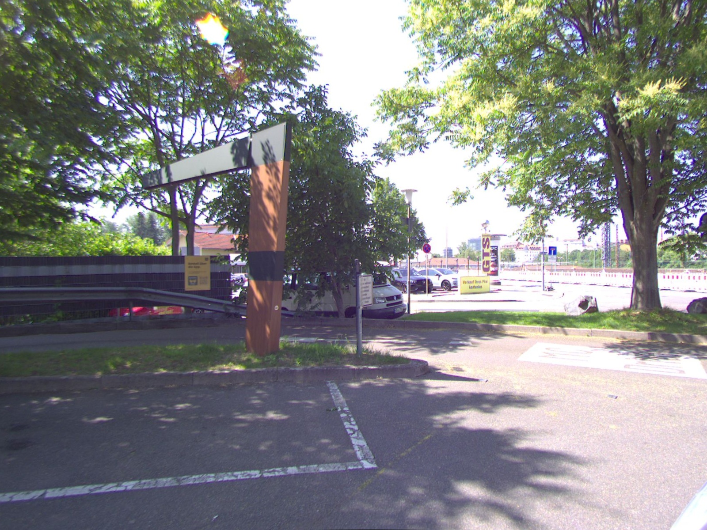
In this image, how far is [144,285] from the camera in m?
10.9

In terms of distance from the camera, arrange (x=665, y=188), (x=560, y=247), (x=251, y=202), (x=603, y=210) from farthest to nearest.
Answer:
(x=560, y=247), (x=603, y=210), (x=665, y=188), (x=251, y=202)

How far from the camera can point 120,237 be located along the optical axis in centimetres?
2045

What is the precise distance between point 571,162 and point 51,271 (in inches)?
505

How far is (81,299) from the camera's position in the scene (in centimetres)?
996

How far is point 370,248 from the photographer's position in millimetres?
12097

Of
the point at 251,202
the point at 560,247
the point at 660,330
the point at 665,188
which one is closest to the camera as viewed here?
the point at 251,202

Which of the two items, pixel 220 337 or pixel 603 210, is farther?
pixel 603 210

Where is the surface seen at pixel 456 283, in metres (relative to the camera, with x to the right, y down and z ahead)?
(7.19, 1.23, 30.36)

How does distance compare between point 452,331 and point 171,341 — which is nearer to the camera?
point 171,341

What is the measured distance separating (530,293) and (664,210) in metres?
17.9

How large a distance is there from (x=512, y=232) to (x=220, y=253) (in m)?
8.56

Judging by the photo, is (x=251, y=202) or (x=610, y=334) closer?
(x=251, y=202)

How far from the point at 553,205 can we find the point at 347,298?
8.14m

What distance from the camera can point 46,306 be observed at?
9949 mm

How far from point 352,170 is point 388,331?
429cm

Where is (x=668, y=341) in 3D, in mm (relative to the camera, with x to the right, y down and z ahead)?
(5897, 1382, 7961)

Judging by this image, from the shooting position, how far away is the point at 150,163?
41.4ft

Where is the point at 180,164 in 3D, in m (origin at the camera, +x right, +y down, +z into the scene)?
(-3.01, -1.69, 7.78)

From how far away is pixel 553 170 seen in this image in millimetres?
11351

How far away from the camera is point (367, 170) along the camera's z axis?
12538mm

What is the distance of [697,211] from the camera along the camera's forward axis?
10.1 meters

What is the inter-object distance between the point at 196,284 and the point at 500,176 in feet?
32.6
